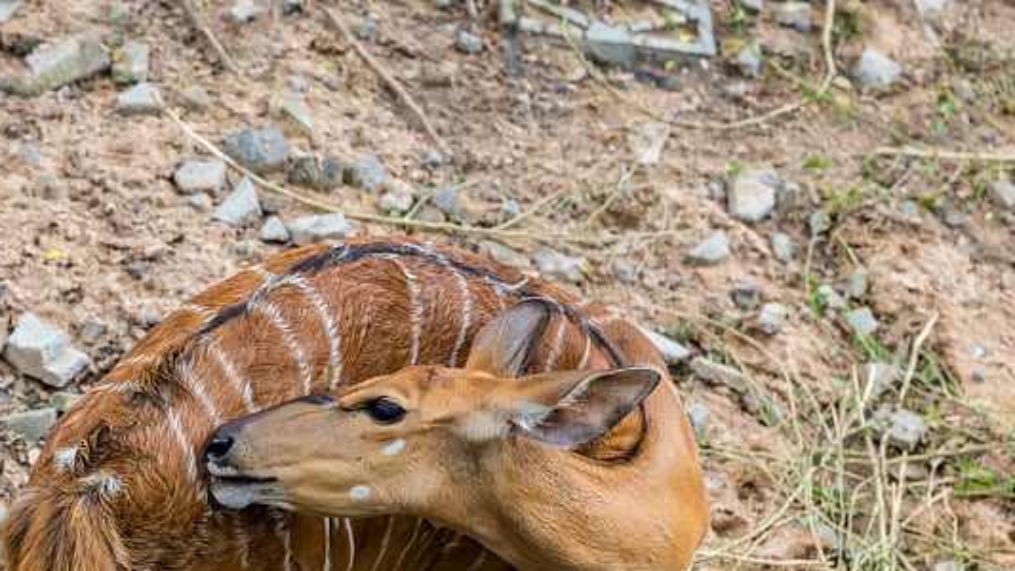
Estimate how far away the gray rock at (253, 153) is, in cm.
1145.3
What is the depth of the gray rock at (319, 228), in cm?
1096.1
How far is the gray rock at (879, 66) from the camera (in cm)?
1361.7
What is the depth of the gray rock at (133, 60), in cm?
1187.5
